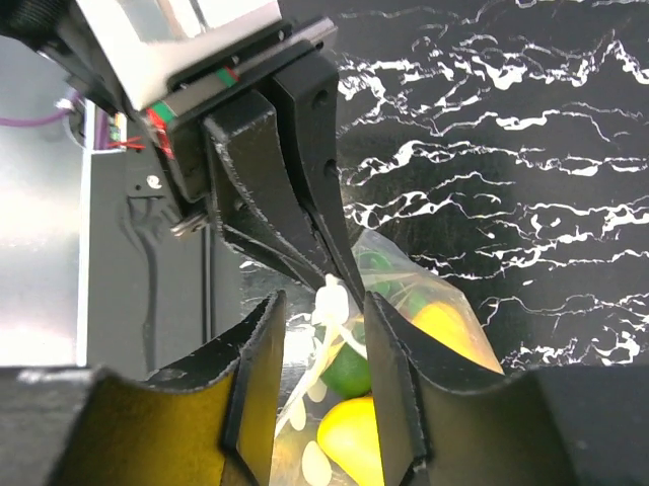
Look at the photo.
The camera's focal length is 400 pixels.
**Depth of the spot at (571, 278) minus depth of the spot at (433, 390) in centimeters? Return JSON.**
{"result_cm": 34}

**Compute the norm of the vector from the spot at (141, 244) to the spot at (556, 255). (Unit: centimeters) Return JSON.**
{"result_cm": 43}

**need distance the spot at (433, 390) to the spot at (438, 367)
(Unit: centimeters) Return JSON.**
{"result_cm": 2}

**For this image, determine the depth of the spot at (556, 255). (Unit: centimeters) Return JSON.**
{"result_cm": 40}

**how far the spot at (573, 169) from the spot at (588, 348)
(Unit: centimeters) Return JSON.**
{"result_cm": 18}

